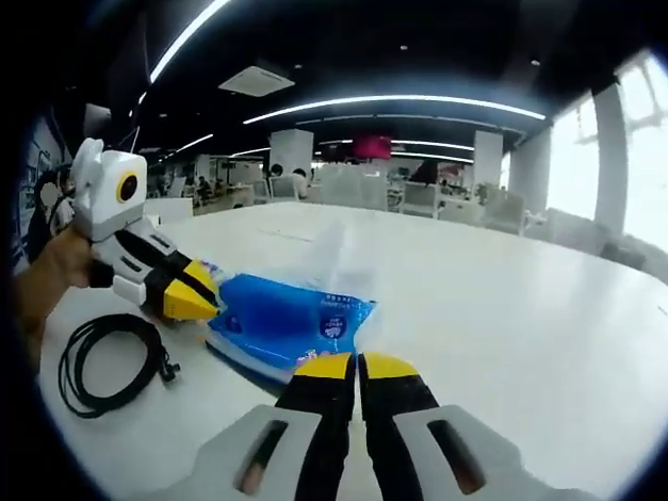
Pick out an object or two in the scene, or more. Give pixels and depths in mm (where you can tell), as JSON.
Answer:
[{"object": "coiled black cable", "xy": [103, 367]}, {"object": "white table", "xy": [503, 304], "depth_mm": 236}]

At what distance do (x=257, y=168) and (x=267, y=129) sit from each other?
102.8 centimetres

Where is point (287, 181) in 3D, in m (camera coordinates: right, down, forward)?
(-0.667, -0.958, 3.031)

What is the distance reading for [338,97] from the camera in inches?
141.76

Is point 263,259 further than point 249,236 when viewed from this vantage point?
No

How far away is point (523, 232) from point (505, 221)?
0.904 ft

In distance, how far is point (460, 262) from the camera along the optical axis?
387 millimetres

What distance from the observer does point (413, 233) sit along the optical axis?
1.947ft

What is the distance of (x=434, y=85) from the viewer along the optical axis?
8.960ft

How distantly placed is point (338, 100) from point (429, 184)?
2.623m

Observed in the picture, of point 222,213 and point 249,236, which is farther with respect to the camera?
point 222,213

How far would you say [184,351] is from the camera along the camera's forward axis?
0.157 metres

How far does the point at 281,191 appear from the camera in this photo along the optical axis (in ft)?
10.016

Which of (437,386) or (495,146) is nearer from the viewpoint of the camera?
(437,386)

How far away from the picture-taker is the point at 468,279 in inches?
12.28

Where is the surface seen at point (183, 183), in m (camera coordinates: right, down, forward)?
(-1.874, -0.814, 2.259)

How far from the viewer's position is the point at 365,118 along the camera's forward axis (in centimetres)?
473.6

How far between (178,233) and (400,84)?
12.910 ft
